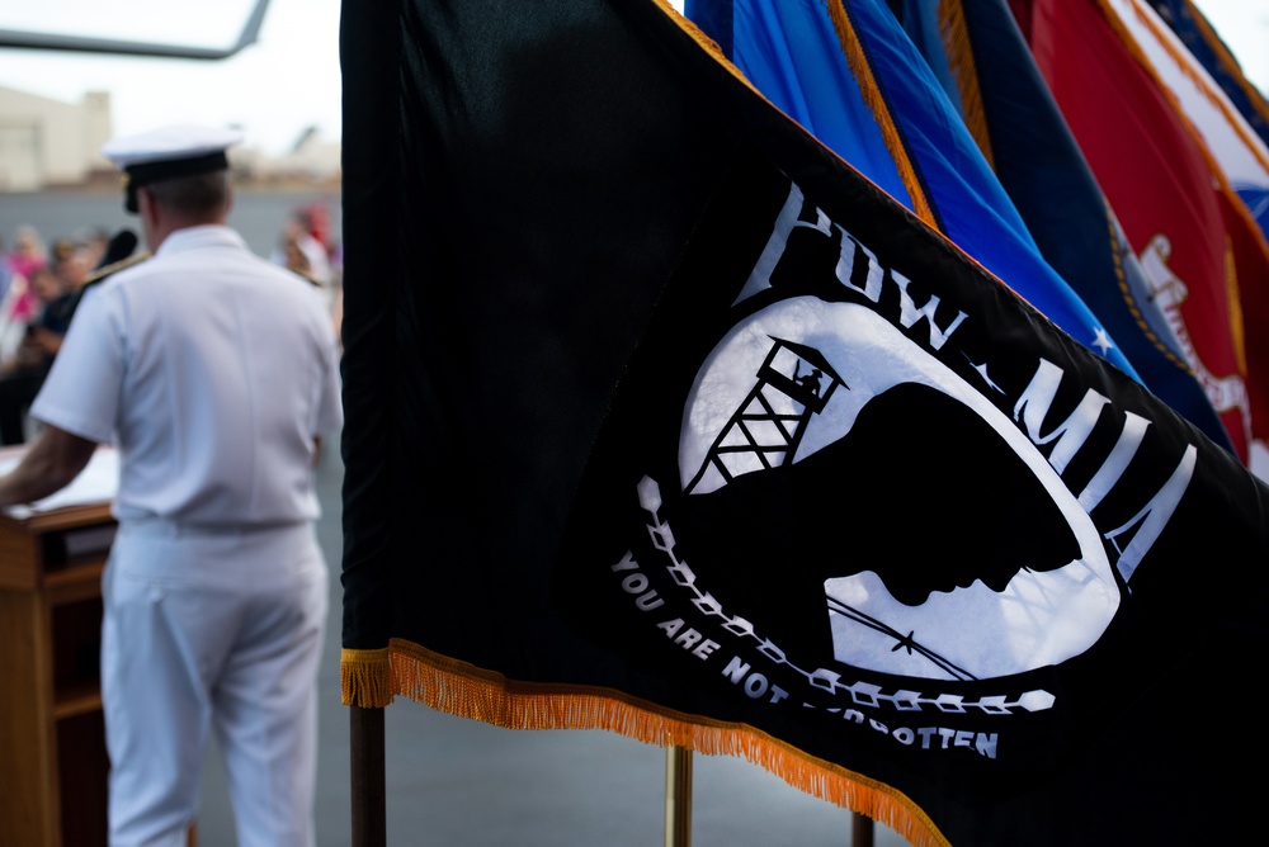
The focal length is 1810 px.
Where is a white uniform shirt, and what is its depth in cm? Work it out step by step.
Location: (202, 383)
Opposite edges: (136, 266), (283, 523)
Size in pixels = sqrt((283 - 136)^2 + (523 - 266)^2) = 296 px
Real size ≈ 58.0 cm
Depth = focal length * real size / size in pixels = 1810 * 58.0 / 296 = 354.7 cm
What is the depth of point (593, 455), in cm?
251.6
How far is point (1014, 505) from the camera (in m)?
2.436
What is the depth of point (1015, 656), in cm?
246.2
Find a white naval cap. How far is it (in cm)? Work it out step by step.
Location: (169, 155)
Opposite edges: (116, 165), (241, 138)
Size in pixels = sqrt((241 - 116)^2 + (165 - 138)^2) = 128 px
Real size ≈ 25.6 cm
Depth = focal length * real size / size in pixels = 1810 * 25.6 / 128 = 362.0 cm
